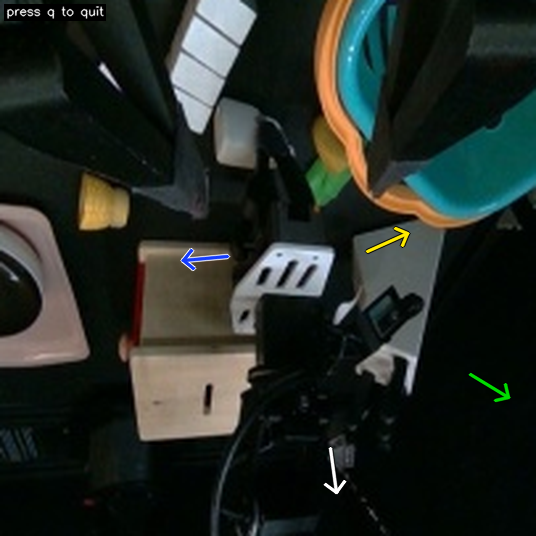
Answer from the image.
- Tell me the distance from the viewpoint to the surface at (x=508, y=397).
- Around 48.8 cm
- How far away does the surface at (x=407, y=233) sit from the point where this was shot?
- Around 47.3 cm
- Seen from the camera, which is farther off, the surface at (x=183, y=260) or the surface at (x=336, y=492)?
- The surface at (x=336, y=492)
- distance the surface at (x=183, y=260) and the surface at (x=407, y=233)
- Around 25.8 cm
